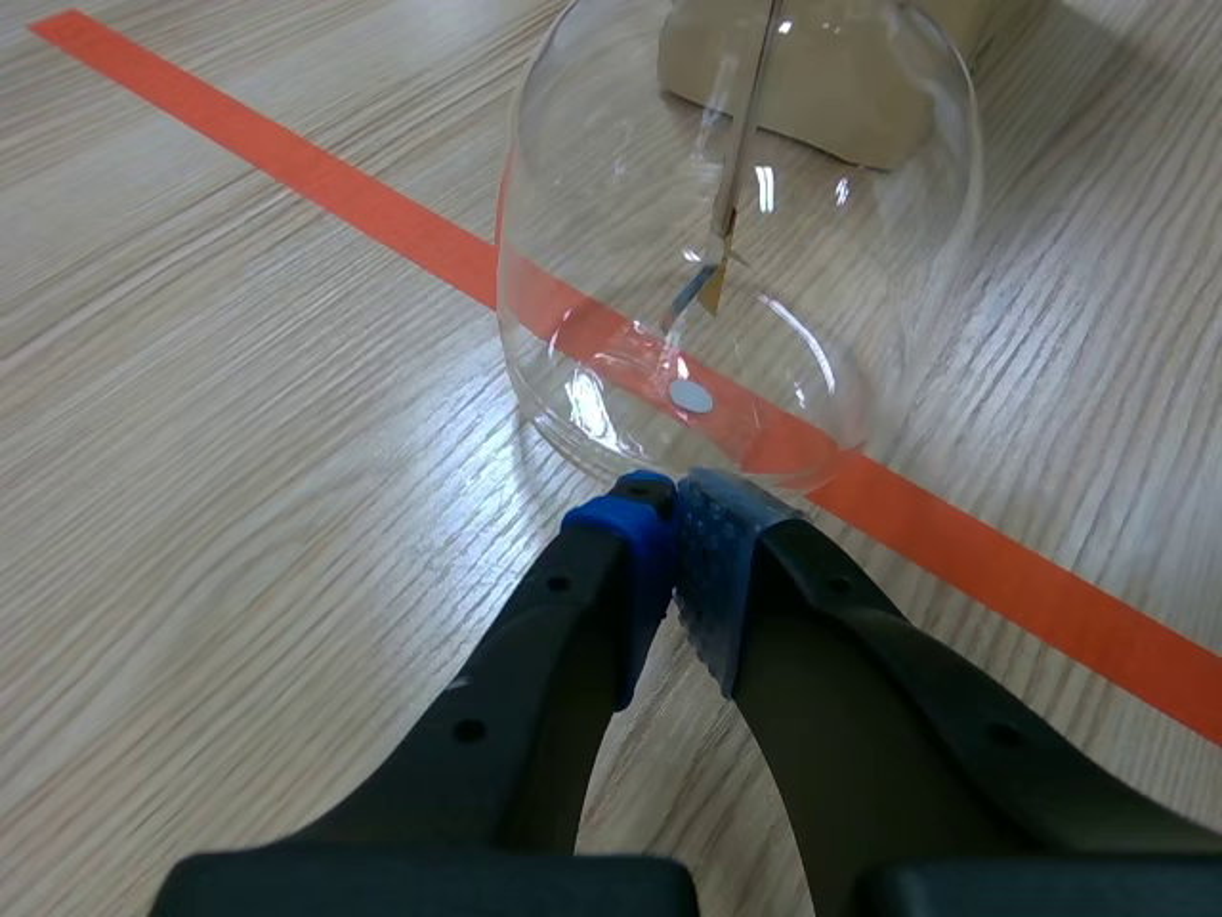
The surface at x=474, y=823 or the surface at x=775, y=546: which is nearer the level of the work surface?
the surface at x=775, y=546

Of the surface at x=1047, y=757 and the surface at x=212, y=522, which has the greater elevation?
the surface at x=1047, y=757

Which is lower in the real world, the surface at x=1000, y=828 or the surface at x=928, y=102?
the surface at x=928, y=102

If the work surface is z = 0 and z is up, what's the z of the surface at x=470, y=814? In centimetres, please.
7.4 centimetres

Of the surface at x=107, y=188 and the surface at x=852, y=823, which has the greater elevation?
the surface at x=852, y=823

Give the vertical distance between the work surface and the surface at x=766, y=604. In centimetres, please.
3.8 centimetres

